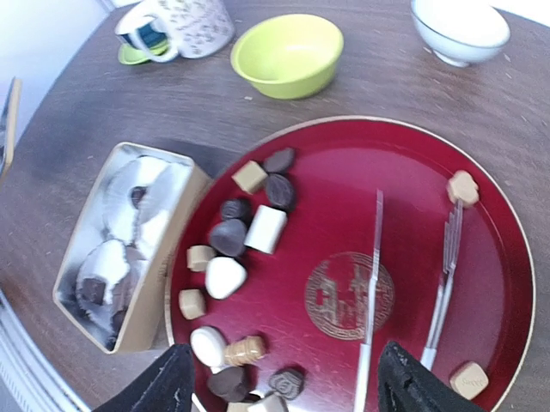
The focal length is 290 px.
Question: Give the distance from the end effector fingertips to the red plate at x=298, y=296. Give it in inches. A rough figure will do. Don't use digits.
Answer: five inches

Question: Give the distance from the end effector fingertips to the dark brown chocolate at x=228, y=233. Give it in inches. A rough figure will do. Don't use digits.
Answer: six inches

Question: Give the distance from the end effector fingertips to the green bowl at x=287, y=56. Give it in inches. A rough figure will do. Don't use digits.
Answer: twelve inches

